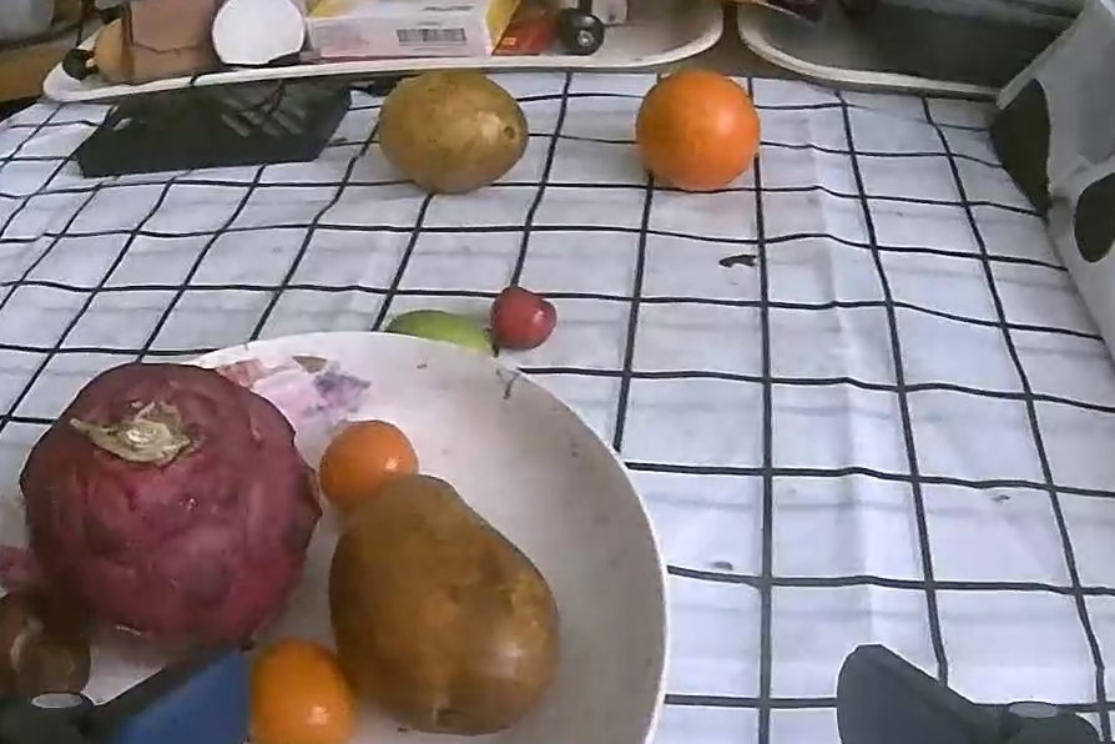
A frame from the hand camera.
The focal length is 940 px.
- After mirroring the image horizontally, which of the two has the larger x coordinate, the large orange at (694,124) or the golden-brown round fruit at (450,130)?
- the golden-brown round fruit
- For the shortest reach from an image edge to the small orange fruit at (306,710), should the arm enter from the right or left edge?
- left
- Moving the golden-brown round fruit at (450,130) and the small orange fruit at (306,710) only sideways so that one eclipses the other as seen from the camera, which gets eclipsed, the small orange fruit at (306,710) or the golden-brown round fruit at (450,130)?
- the golden-brown round fruit
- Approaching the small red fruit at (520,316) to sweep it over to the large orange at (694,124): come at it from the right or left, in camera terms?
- left
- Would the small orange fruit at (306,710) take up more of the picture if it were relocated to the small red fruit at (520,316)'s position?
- no
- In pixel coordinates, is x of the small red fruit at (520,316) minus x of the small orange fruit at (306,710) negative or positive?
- positive
